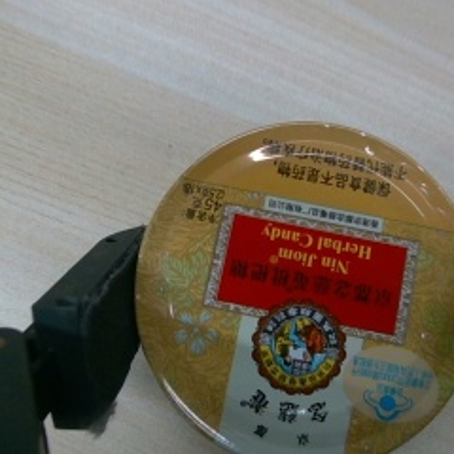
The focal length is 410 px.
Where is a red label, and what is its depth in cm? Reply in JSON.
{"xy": [290, 261], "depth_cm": 7.0}
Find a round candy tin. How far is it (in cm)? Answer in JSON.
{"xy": [307, 288], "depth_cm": 6.9}
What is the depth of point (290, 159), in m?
0.072
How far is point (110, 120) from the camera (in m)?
0.110
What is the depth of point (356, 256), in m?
0.070
